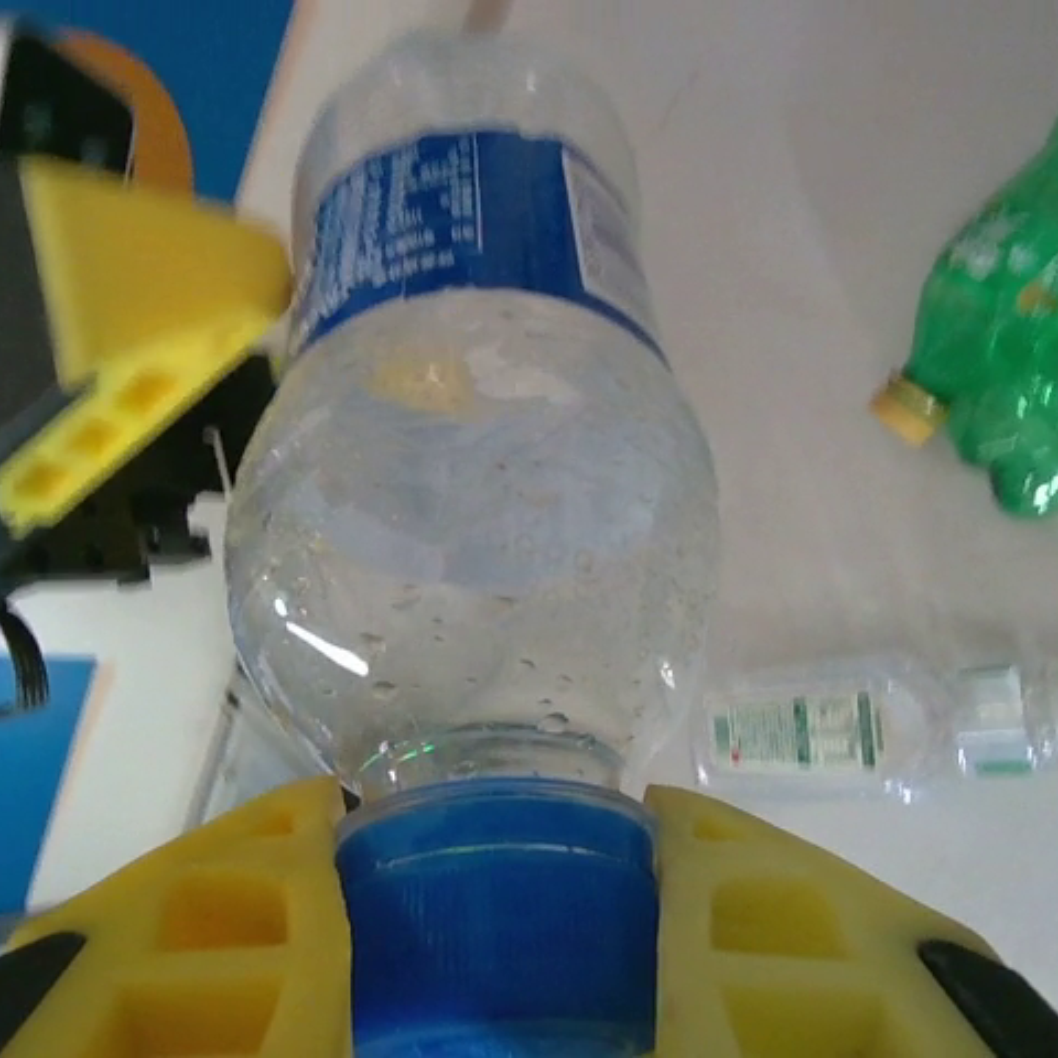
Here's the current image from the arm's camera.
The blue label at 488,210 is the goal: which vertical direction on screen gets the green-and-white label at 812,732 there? Up
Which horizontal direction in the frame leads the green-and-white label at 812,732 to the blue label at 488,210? Left
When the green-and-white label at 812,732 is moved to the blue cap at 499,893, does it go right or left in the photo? Left
